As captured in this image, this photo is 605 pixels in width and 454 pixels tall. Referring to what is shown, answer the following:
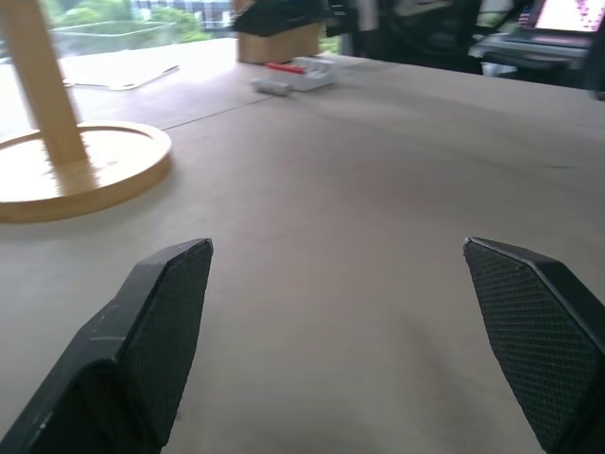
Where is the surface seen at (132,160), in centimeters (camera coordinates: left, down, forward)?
(10.8, -4.3, 23.6)

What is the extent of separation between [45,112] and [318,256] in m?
0.180

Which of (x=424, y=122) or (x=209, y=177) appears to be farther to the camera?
(x=424, y=122)

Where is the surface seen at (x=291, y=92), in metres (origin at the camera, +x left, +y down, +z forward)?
(0.013, -0.164, 0.447)

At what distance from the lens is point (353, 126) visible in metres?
0.339

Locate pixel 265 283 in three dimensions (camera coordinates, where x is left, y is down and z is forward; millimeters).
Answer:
(16, 23, 156)

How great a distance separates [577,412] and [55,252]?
199mm

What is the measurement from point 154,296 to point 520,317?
0.073m

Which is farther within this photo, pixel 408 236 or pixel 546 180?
pixel 546 180

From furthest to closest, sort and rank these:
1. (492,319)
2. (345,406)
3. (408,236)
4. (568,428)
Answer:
(408,236), (345,406), (492,319), (568,428)

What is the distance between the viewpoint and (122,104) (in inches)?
15.10

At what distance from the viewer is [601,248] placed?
183 millimetres

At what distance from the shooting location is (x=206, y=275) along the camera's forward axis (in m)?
0.099

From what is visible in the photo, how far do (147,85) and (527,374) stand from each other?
19.36 inches

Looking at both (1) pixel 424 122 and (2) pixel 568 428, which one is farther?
(1) pixel 424 122

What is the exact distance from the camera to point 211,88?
17.99 inches

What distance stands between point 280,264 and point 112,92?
1.216 feet

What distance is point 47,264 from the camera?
16.6cm

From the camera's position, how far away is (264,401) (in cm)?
11.0

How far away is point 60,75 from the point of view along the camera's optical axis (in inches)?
8.28

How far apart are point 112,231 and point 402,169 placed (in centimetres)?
18.4

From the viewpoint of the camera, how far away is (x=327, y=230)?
19.3 centimetres

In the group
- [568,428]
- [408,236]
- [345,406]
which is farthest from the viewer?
[408,236]
